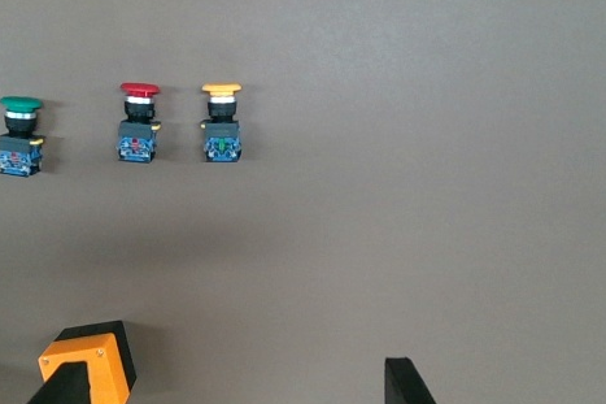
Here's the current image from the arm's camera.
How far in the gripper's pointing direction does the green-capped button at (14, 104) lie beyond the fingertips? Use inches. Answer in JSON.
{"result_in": 13.7}
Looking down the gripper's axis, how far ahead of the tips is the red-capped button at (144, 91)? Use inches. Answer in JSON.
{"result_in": 13.6}
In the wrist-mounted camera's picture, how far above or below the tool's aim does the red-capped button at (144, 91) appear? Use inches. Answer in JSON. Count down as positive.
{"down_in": -4.4}
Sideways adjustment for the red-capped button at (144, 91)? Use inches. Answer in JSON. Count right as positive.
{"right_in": -4.3}
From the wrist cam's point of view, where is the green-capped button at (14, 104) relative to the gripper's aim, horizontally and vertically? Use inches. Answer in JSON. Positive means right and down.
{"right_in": -9.4, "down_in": -4.0}
